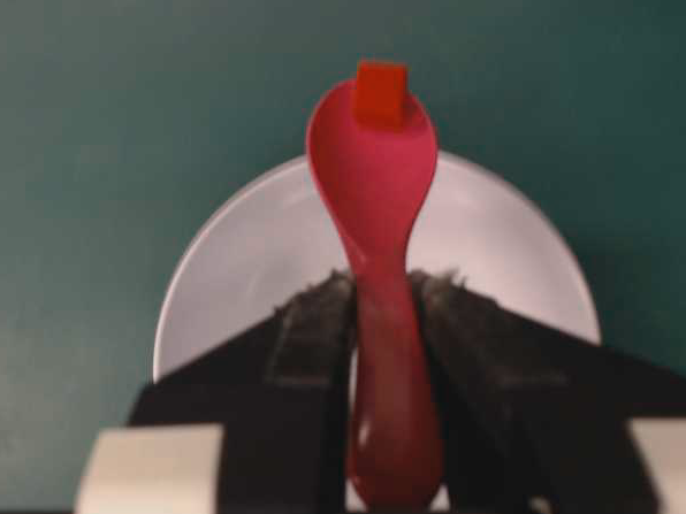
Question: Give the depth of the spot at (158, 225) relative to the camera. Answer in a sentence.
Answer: It's 35.6cm away.

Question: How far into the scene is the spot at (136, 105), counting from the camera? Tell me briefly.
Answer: Depth: 38.2cm.

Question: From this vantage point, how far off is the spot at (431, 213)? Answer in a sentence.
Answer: That's 29.8cm.

